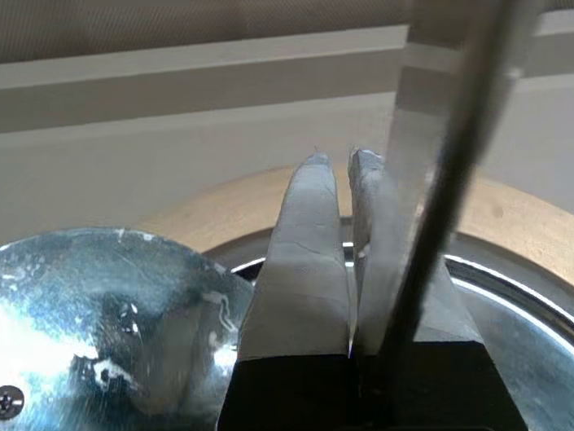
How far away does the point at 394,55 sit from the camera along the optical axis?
0.239 m

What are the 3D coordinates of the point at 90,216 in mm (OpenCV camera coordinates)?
(-83, 0, 225)

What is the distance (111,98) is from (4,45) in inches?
2.07

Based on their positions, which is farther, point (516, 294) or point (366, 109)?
point (366, 109)

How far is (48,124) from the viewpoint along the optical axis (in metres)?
0.243

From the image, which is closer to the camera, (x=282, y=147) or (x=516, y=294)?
(x=516, y=294)

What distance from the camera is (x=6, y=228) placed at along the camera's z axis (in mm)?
222

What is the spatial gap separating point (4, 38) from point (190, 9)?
0.083m

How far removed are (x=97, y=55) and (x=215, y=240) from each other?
0.331 ft

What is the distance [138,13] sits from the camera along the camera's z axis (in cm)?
22.8

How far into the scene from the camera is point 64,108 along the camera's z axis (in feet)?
0.782

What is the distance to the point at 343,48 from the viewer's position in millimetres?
235

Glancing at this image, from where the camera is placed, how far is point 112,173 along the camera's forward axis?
0.770 feet

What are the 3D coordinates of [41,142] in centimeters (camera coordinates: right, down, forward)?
(-11.3, -3.3, 24.2)

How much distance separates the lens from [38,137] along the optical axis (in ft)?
0.800

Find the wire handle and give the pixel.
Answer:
(465, 146)

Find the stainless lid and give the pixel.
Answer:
(42,342)

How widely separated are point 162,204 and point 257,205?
0.043 meters
